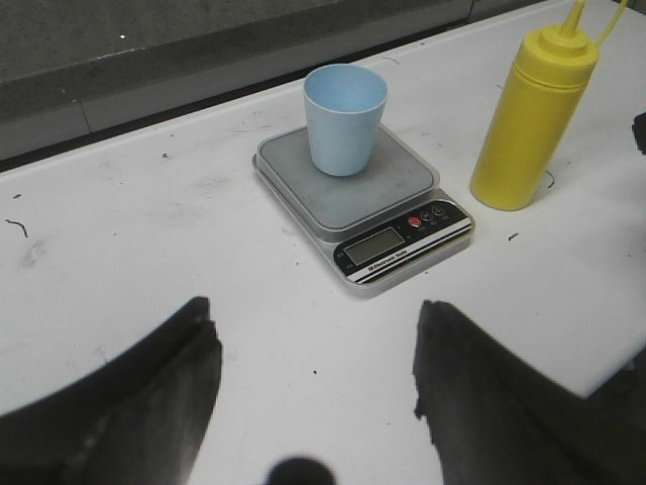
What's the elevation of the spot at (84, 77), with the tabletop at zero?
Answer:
0.078 m
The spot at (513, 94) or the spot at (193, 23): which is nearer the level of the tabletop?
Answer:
the spot at (193, 23)
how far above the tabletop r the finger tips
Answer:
0.249 m
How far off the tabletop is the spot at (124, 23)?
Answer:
0.095 m
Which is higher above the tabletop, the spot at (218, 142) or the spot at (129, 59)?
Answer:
the spot at (129, 59)
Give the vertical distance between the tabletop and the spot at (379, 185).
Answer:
0.036 m
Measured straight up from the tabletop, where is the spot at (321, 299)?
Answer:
0.000 m
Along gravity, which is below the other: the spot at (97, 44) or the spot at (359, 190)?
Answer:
the spot at (359, 190)
